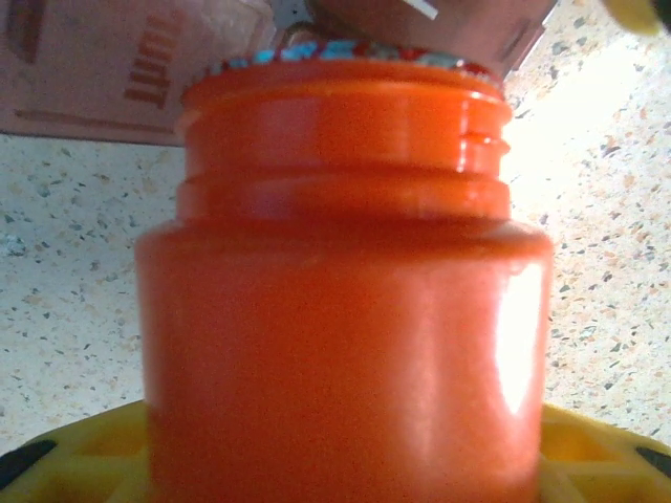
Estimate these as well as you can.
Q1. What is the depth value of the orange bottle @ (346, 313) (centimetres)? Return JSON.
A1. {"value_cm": 4.3}

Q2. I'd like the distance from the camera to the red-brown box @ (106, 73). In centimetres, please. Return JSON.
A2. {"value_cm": 5.0}

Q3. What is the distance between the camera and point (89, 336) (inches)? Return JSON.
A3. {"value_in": 5.0}

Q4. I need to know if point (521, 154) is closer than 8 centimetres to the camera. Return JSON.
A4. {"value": false}

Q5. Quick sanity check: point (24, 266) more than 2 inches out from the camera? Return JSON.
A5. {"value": true}

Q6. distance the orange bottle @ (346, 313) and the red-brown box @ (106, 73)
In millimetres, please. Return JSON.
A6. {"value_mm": 42}

